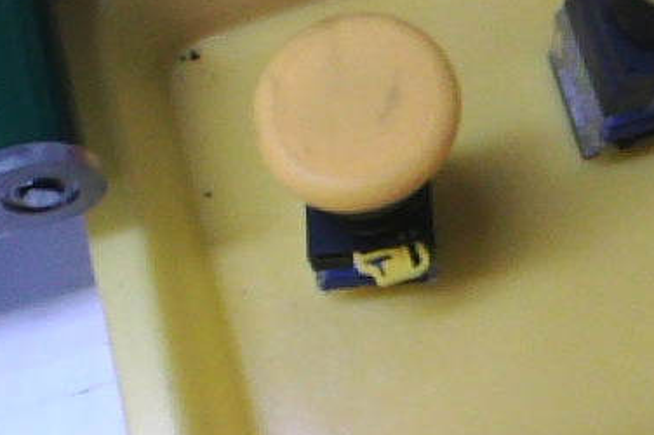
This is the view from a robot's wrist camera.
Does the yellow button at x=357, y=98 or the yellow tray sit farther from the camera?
yellow tray
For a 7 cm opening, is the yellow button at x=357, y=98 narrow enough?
Yep
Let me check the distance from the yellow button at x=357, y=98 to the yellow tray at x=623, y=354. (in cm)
10.2
